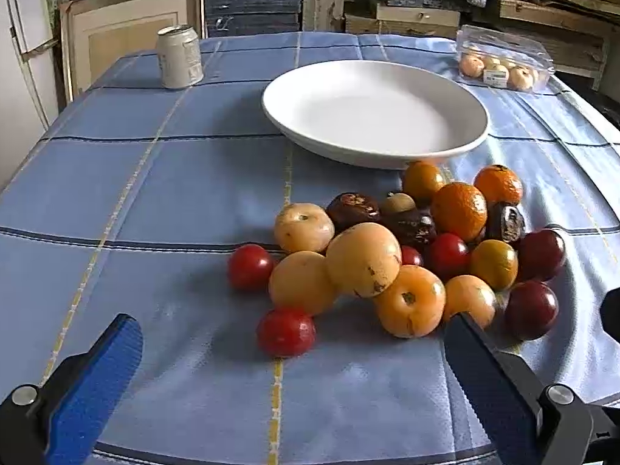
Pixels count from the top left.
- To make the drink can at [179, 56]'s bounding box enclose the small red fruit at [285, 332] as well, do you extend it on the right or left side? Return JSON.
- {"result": "right"}
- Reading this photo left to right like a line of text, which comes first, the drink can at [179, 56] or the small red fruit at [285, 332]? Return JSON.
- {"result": "the drink can"}
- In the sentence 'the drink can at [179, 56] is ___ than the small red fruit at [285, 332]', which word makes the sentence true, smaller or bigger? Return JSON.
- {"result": "bigger"}
